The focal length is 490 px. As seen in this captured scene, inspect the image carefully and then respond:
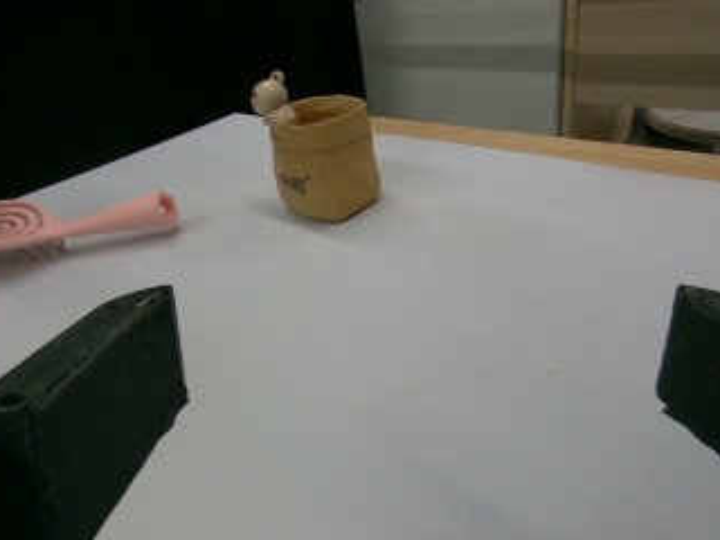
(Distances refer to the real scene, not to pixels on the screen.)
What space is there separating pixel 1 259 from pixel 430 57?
4.830ft

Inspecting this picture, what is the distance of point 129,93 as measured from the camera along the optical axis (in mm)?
1244

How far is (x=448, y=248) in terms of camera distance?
0.317 m

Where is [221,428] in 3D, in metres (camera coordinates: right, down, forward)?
(-0.062, 0.072, 0.223)

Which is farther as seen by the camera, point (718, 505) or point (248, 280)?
point (248, 280)

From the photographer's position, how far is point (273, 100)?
35.2cm

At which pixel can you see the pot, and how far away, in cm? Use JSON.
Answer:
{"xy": [322, 158], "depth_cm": 34.5}

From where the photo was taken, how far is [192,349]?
0.275 metres

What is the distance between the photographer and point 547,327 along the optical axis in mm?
240

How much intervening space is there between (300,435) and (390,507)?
2.07 inches

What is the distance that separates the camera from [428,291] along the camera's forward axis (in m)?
0.282

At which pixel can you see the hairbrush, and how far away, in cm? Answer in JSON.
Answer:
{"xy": [34, 230], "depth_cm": 40.0}

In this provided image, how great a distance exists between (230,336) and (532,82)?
142.0cm

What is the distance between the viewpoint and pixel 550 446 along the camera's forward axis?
7.32 inches

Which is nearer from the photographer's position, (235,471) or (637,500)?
(637,500)

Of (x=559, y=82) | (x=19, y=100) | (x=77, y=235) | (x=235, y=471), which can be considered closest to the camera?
(x=235, y=471)

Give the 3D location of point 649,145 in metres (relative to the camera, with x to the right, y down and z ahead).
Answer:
(1.092, -0.472, 1.801)

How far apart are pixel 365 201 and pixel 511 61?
4.215 feet

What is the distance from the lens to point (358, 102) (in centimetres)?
36.6
